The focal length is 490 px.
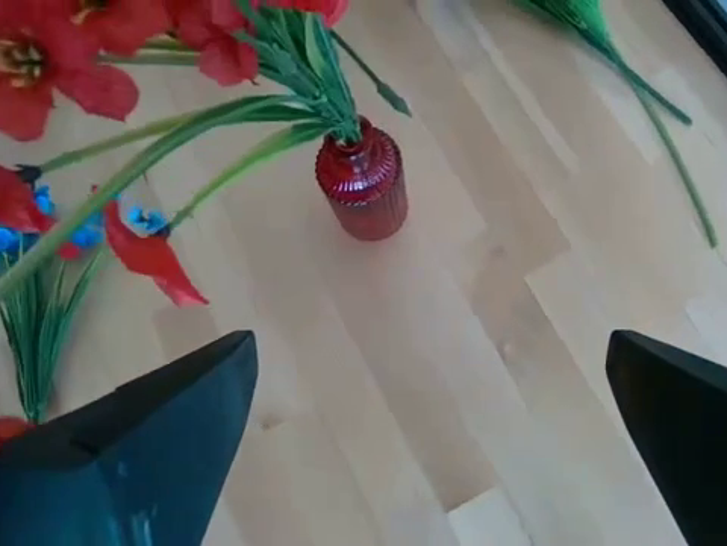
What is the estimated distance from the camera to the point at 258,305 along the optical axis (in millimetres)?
408

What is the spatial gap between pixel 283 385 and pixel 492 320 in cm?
17.2

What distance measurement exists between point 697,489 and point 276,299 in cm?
35.3

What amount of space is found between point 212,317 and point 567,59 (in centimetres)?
37.5

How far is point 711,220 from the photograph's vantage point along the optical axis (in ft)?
1.219

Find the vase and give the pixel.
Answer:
(361, 182)

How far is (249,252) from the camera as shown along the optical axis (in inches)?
16.49

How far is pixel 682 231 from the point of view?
0.373 metres

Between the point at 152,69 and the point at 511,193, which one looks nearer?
the point at 511,193

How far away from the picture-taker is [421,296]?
390 millimetres

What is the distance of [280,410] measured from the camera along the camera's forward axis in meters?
0.387

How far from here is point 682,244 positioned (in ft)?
1.218

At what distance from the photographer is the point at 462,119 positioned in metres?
0.419

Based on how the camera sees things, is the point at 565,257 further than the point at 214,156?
No

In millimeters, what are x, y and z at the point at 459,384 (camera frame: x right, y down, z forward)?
(74, 85, 371)

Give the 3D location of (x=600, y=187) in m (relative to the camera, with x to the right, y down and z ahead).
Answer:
(0.193, -0.070, 0.389)

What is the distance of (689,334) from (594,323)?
7.0cm

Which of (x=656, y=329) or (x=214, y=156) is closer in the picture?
(x=656, y=329)
